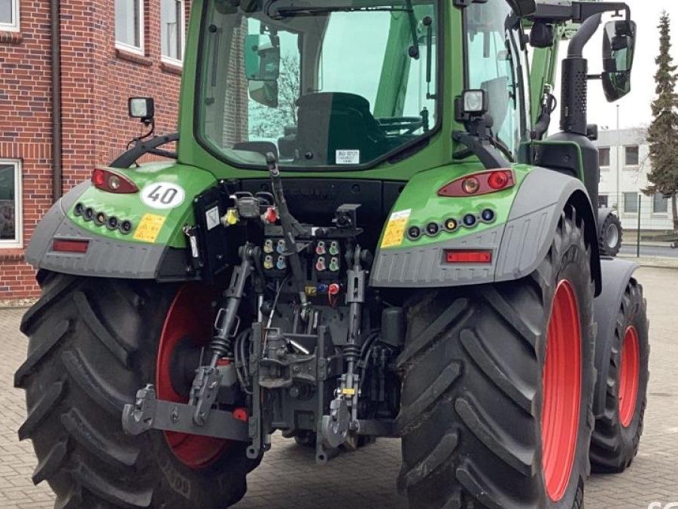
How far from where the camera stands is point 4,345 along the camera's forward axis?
1158 cm

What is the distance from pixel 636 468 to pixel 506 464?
2.67 m

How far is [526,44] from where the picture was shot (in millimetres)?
5774

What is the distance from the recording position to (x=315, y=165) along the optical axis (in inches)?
193

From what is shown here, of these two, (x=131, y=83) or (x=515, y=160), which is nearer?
(x=515, y=160)

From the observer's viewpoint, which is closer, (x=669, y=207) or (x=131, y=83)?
(x=131, y=83)

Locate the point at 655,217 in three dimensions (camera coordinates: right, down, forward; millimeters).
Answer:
(17614, -2073, 59868)

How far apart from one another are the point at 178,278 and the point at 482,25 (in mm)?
1815

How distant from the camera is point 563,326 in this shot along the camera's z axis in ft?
16.2

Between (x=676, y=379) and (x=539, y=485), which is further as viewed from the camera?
(x=676, y=379)

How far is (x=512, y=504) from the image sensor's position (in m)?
4.06

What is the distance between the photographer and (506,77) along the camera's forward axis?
17.3 ft

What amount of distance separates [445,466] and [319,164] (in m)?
1.52

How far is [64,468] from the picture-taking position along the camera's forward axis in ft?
15.3

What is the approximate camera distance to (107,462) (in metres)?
4.58

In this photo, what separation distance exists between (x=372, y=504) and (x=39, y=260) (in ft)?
6.92

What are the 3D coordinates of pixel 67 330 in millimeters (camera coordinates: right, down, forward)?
(-1139, 321, 4639)

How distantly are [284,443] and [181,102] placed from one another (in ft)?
8.83

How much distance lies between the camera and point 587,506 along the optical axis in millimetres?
5543

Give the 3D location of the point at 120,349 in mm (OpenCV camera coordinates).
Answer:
(-905, 395, 4577)

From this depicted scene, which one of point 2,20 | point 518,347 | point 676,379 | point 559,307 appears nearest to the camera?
point 518,347

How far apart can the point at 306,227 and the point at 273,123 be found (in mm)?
601

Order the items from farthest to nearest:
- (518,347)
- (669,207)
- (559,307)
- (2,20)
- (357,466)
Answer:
1. (669,207)
2. (2,20)
3. (357,466)
4. (559,307)
5. (518,347)
